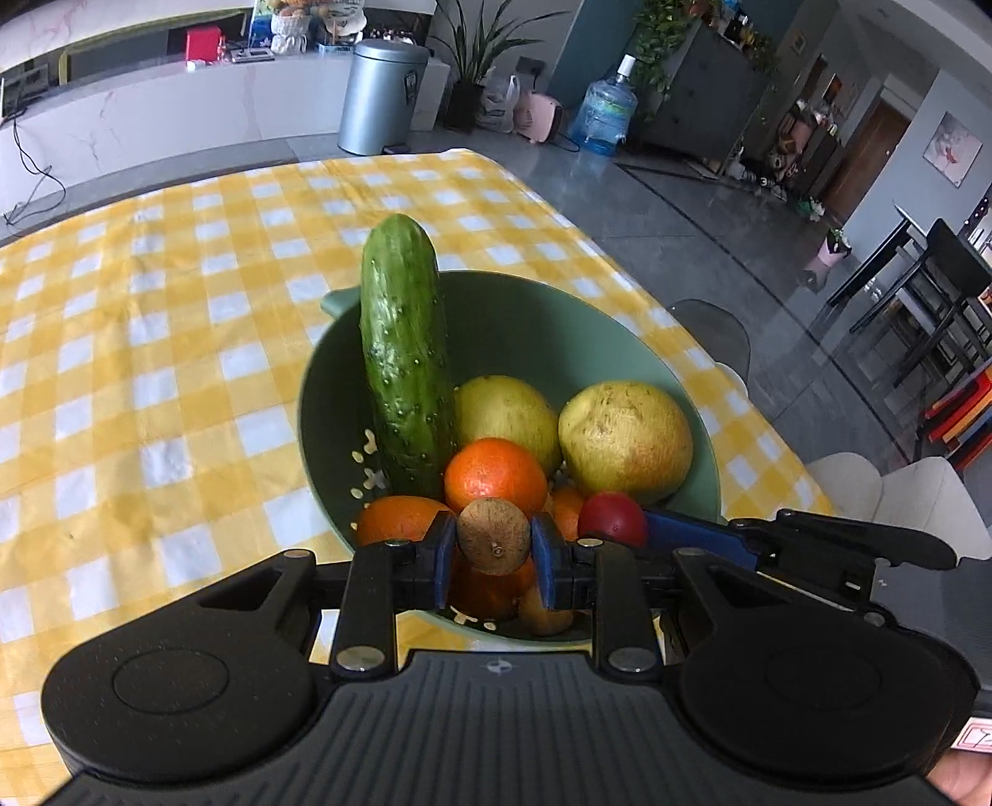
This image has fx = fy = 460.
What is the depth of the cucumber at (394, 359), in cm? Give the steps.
Physical span ~ 3.6 cm
Endpoints: (365, 363), (446, 354)
Span in the image = sqrt((446 - 365)**2 + (363 - 354)**2) = 81 px
Depth = focal length * physical span / span in the image = 460 * 3.6 / 81 = 20.4 cm
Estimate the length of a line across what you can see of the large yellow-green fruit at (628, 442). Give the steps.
Physical span ~ 6.3 cm
Endpoints: (560, 442), (692, 442)
Span in the image = 692 - 560 = 132 px
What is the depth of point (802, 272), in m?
2.24
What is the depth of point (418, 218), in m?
0.42
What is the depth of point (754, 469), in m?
0.35
